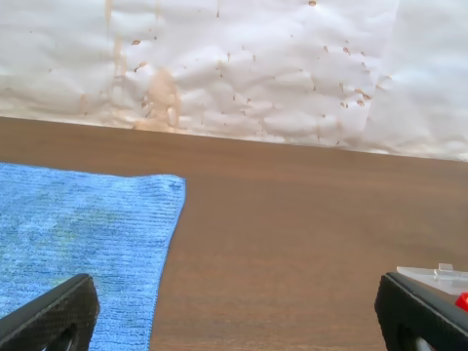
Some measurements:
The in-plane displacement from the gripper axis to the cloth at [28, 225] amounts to 0.237 meters left and 0.130 meters down.
